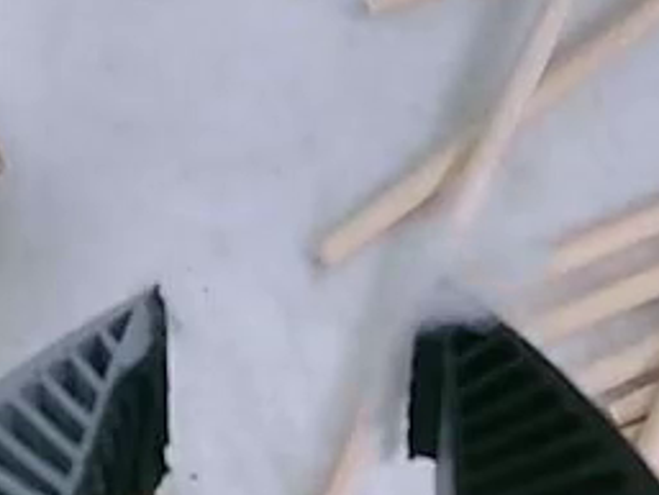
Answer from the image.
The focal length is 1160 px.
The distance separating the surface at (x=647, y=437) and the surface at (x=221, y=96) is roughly 91 millimetres.
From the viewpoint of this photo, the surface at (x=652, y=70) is 210 millimetres away.
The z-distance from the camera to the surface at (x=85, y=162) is 209 millimetres.
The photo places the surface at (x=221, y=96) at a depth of 210 millimetres.
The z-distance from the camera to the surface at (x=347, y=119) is 210 millimetres.
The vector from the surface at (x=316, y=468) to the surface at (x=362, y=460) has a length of 8 millimetres.
